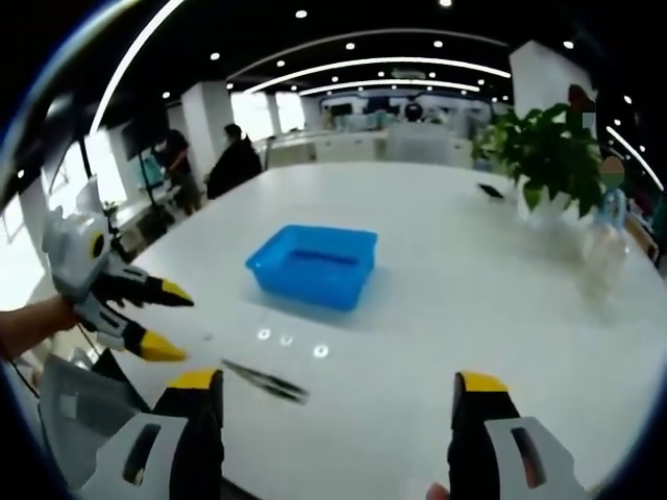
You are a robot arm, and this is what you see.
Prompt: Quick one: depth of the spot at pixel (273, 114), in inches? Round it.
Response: 171 in.

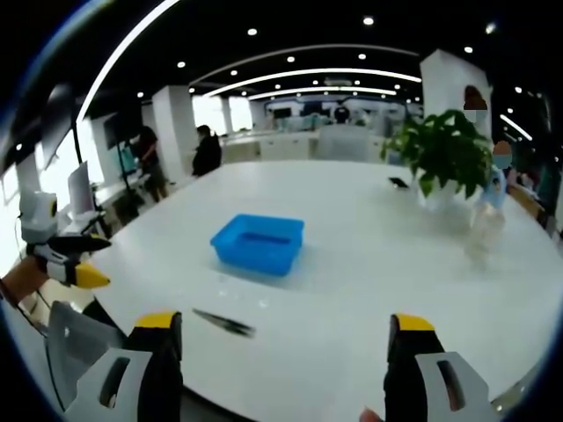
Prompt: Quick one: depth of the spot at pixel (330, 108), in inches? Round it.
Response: 172 in.

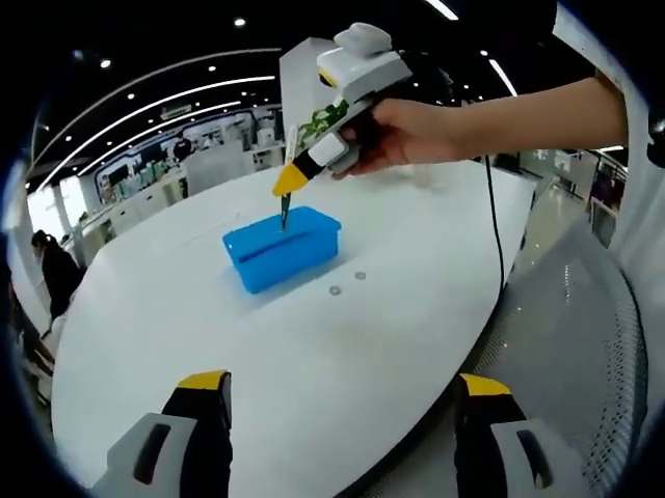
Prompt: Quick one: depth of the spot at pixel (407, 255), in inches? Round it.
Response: 14 in.

